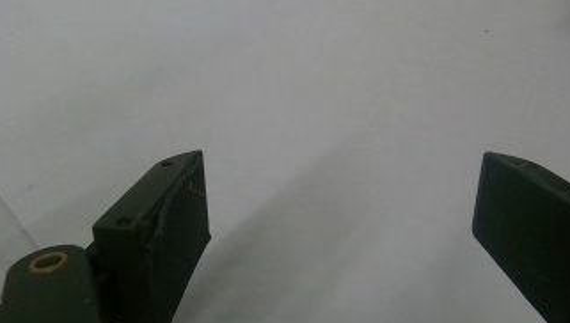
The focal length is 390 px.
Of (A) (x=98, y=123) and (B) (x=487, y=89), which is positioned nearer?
(A) (x=98, y=123)

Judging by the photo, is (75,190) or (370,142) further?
(370,142)

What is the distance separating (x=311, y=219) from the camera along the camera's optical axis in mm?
144

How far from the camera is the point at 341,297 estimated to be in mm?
132

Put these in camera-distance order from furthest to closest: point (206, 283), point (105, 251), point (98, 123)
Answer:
point (98, 123)
point (206, 283)
point (105, 251)

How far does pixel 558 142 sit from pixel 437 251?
9.7cm

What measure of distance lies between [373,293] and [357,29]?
0.130 m

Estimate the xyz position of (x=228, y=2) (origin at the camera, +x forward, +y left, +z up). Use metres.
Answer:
(0.188, 0.027, 0.076)

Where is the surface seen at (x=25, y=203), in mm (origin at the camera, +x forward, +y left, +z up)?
(129, 85, -14)

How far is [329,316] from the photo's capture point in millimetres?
129

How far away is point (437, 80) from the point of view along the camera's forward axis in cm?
19.0

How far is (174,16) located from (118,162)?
0.076m

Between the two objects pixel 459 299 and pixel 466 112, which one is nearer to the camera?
pixel 459 299

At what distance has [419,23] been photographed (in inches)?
8.18

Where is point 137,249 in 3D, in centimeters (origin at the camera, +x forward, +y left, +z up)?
(6.7, 2.5, -1.5)

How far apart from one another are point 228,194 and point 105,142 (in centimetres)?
4.9

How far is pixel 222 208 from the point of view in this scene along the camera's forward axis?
14.0 centimetres

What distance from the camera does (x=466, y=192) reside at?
16.2cm

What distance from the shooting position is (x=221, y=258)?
0.431 ft

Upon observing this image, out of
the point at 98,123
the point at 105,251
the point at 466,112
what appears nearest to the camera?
the point at 105,251

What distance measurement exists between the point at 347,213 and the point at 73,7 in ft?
0.478

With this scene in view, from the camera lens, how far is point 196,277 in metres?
0.127

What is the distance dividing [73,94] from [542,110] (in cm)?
21.9
